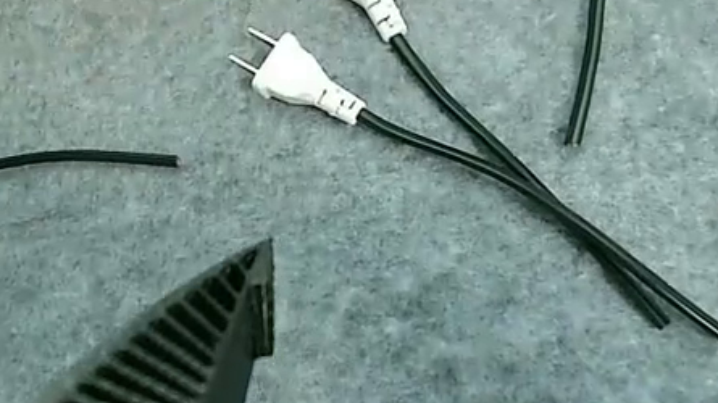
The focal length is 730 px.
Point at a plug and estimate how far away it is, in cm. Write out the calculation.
Position in the image: (291, 76)
Edge pixels: (279, 100), (317, 60)
Apparent size = √((317 - 279)² + (100 - 60)²) = 55 px
True size ≈ 1.9 cm
Depth = focal length · true size / apparent size = 730 · 1.9 / 55 = 25.2 cm
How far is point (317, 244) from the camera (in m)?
0.246
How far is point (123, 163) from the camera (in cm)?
27.1
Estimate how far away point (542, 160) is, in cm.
24.0
